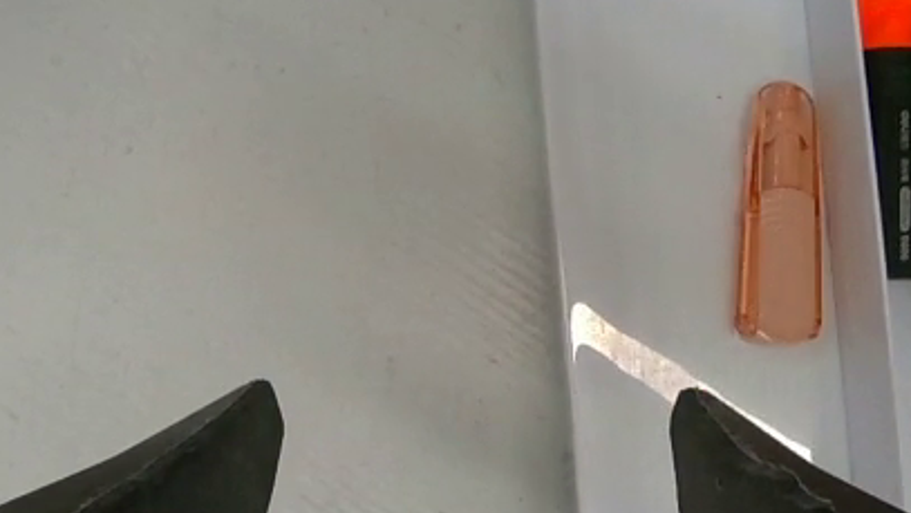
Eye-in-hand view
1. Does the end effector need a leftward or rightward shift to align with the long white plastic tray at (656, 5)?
right
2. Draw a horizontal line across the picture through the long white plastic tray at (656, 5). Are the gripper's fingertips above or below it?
below
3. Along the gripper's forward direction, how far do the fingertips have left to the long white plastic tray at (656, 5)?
approximately 19 centimetres
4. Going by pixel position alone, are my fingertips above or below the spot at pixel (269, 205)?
below
